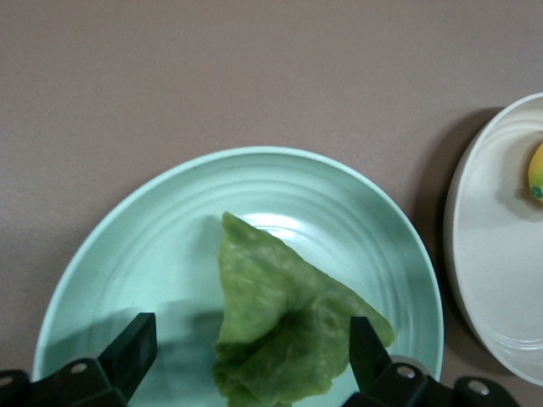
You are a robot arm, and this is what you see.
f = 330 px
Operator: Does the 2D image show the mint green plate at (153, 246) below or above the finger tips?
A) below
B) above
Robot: B)
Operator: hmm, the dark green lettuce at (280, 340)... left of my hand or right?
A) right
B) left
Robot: A)
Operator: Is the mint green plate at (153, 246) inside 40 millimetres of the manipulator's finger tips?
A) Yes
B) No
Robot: B)
